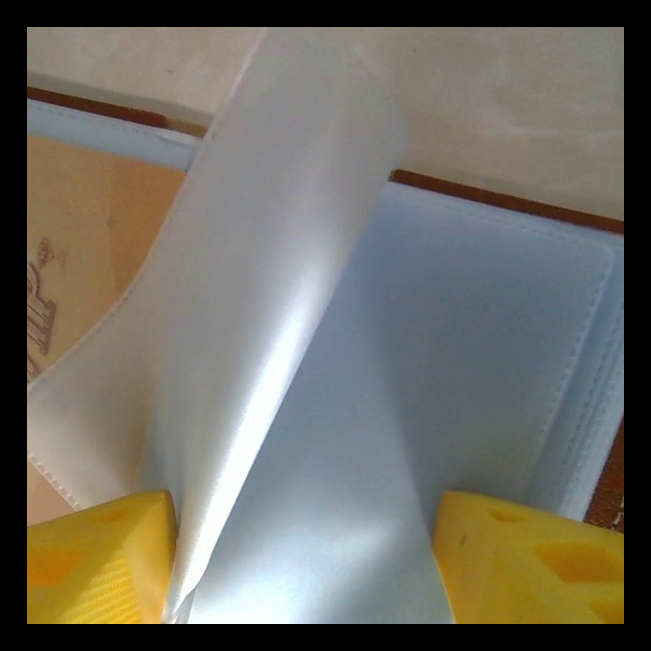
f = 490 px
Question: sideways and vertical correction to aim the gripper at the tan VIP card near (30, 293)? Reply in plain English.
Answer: To face the tan VIP card near (30, 293) head-on, the hand should translate 54 mm to the left and 38 mm up.

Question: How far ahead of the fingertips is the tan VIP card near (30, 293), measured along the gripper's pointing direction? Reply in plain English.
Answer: Depth-wise, along the approach, the tan VIP card near (30, 293) lies in front of the fingers by 19 mm.

